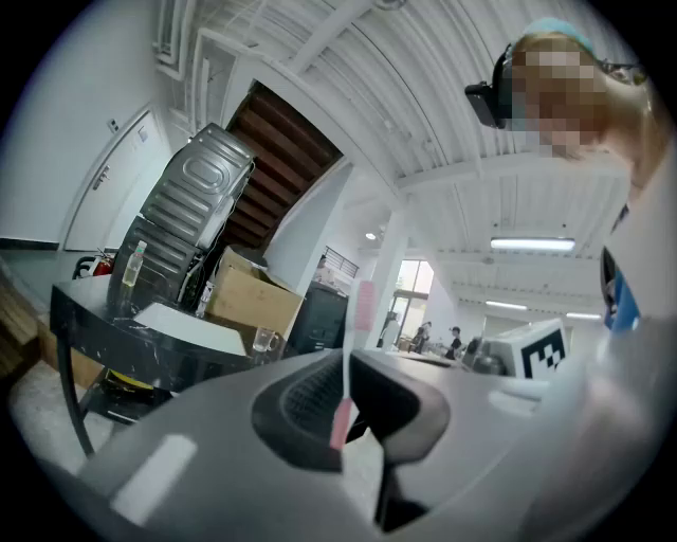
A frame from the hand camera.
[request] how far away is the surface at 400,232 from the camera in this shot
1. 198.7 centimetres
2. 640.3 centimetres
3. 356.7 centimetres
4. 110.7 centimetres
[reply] 1.
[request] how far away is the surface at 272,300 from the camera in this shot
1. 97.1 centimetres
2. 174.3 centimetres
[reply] 1.
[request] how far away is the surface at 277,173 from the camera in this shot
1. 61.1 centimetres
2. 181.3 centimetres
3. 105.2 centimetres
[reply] 2.
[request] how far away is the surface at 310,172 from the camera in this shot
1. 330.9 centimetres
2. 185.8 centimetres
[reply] 2.
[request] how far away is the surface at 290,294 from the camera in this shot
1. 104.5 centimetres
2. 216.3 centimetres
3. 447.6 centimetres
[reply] 1.
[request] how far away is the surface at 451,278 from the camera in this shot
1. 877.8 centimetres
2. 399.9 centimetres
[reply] 2.
